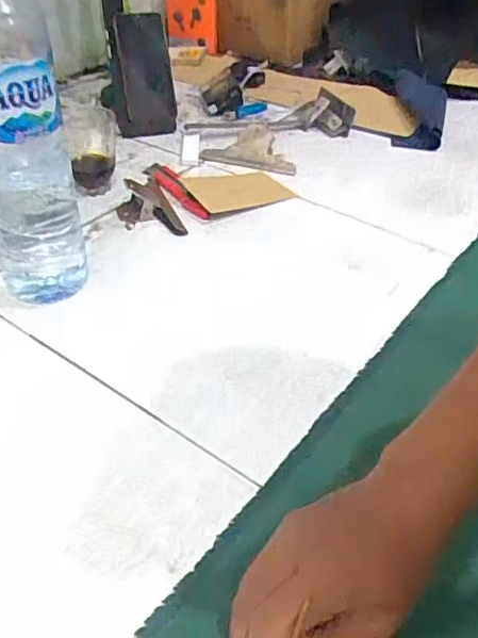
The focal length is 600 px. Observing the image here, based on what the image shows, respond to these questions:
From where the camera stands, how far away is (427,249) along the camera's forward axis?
2.339 ft

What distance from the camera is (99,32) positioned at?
3.488 feet

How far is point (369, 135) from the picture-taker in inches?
37.10

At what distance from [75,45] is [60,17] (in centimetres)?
6.3

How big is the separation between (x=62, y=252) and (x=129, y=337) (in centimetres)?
11.5

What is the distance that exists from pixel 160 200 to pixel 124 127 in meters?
0.247

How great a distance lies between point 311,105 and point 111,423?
0.675m

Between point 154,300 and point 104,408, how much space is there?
0.546ft

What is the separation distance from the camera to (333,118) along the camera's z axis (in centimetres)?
93.7

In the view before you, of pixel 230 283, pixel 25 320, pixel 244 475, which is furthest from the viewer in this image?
pixel 230 283

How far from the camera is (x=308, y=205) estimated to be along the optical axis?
77.1 centimetres

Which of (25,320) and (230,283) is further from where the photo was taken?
(230,283)

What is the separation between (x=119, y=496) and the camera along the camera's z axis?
1.416ft

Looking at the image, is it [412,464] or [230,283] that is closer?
[412,464]

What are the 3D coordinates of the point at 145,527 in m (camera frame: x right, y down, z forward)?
(-0.065, 0.145, 0.414)

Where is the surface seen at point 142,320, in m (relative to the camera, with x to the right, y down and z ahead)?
(-0.100, 0.001, 0.611)

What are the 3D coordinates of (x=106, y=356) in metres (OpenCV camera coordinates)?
(-0.124, 0.035, 0.556)

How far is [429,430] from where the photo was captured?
1.174 ft

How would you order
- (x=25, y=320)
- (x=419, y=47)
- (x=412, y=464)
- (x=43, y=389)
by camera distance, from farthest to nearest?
(x=419, y=47), (x=25, y=320), (x=43, y=389), (x=412, y=464)

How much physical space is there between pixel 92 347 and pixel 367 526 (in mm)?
330

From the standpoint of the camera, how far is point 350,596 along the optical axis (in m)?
0.303

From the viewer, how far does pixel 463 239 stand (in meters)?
0.744

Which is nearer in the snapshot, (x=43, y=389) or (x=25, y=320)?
(x=43, y=389)
